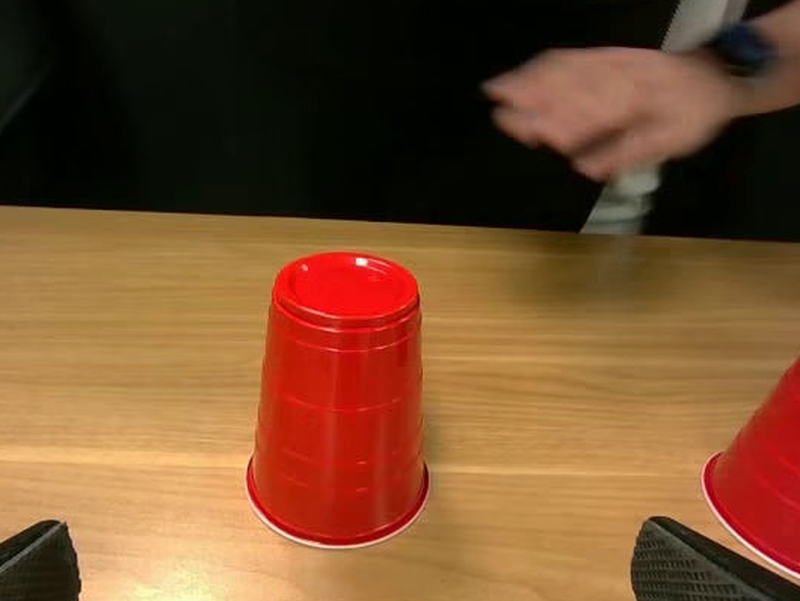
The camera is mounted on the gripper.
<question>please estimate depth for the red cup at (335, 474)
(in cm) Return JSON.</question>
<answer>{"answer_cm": 25.6}</answer>
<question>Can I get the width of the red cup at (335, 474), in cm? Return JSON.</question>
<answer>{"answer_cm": 7.0}</answer>
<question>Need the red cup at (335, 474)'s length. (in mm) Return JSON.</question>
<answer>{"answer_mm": 135}</answer>
